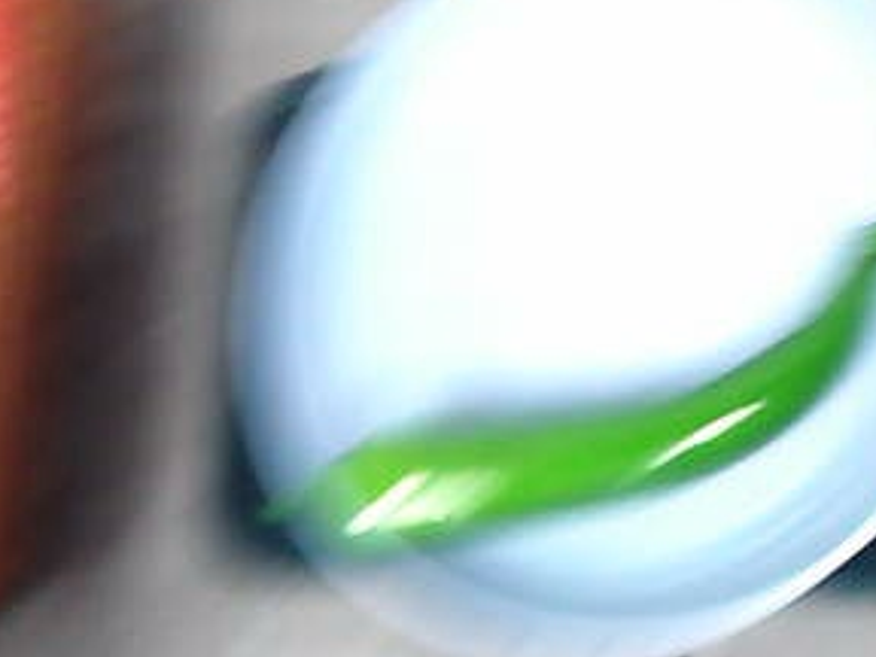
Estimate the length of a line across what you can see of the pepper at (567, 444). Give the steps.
Actual size ≈ 14.8 cm
Edges: (328, 547), (870, 315)
Size in pixels = √((870 - 328)² + (547 - 315)²) = 590 px
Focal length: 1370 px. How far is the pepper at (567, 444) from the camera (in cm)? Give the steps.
Depth = focal length × actual size / size in pixels = 1370 × 14.8 / 590 = 34.4 cm
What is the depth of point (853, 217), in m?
0.344
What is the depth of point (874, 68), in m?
0.336
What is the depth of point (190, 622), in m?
0.415
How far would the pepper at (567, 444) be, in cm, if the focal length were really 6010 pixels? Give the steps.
Depth = focal length × actual size / size in pixels = 6010 × 14.8 / 590 = 150.8 cm
